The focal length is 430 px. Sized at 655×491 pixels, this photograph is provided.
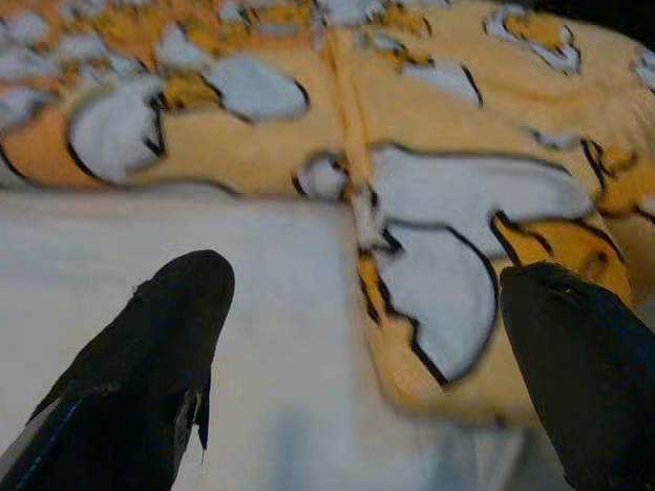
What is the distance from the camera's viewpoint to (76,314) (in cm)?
27.8

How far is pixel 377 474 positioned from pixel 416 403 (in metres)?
0.042

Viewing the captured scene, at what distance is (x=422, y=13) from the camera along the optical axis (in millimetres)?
712

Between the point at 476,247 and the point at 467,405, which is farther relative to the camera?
the point at 476,247

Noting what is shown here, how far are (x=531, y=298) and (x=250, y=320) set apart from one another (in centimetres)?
21.6

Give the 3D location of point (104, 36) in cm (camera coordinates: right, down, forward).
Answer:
(-30.4, -28.6, 58.2)

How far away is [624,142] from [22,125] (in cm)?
55.7

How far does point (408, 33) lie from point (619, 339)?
2.173 ft

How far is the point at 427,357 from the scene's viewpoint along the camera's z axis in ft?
0.744

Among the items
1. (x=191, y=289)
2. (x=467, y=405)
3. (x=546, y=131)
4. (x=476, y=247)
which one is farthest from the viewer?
(x=546, y=131)

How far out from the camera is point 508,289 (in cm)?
9.9

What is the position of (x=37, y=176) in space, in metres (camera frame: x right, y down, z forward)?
(-0.234, -0.055, 0.345)

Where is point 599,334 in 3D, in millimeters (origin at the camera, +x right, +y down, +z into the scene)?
(44, 14, 68)

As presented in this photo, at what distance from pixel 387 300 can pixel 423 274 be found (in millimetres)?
32

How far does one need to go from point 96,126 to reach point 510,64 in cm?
50.9

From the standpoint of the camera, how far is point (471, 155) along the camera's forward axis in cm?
33.7

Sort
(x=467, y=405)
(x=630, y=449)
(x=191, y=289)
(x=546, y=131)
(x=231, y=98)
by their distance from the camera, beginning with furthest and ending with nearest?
(x=546, y=131), (x=231, y=98), (x=467, y=405), (x=191, y=289), (x=630, y=449)

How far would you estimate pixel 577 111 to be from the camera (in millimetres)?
481

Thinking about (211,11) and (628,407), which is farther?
(211,11)

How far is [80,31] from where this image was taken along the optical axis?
1.930 feet

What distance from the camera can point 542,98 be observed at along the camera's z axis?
51.1cm

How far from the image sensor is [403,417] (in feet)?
0.779
